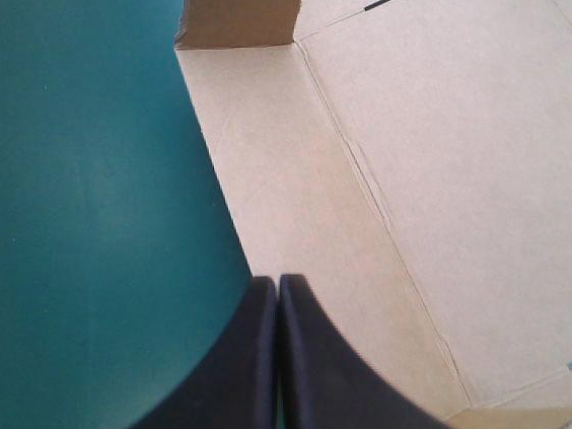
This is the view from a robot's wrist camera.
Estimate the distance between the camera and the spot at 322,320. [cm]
about 9.5 centimetres

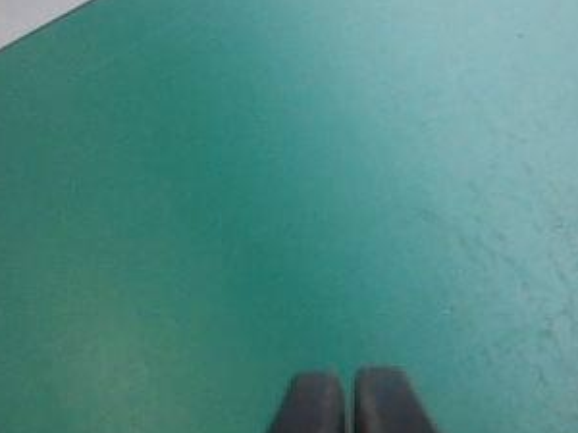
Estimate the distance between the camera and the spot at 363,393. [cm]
about 10.9 centimetres

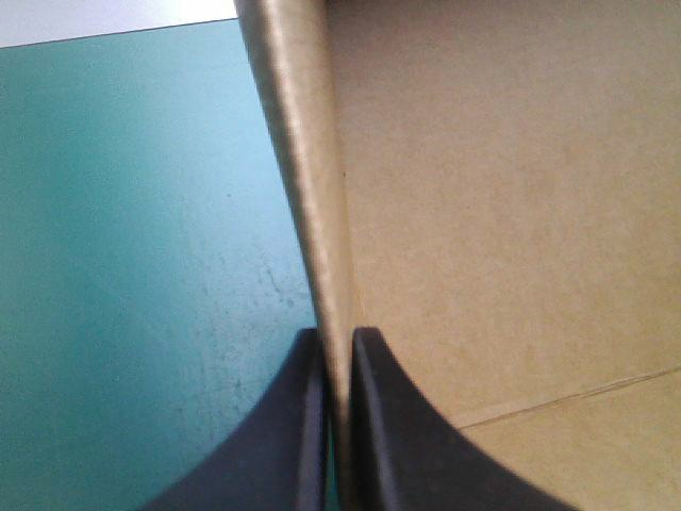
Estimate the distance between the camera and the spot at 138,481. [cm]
about 32.4 centimetres

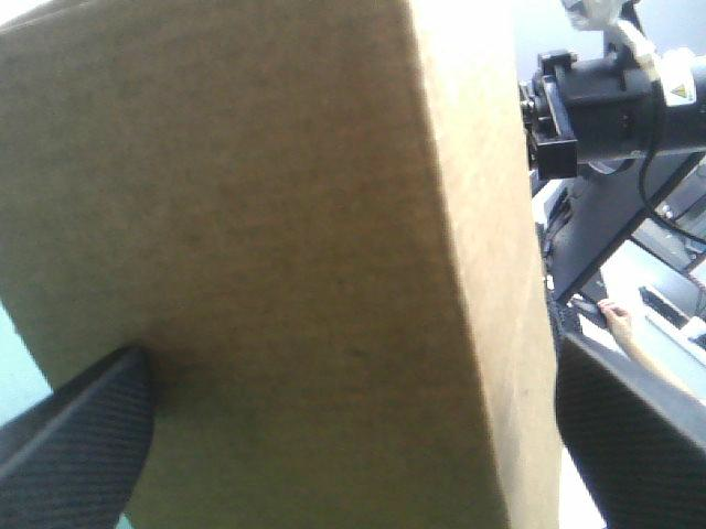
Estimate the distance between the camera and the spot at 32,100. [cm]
about 10.0 centimetres

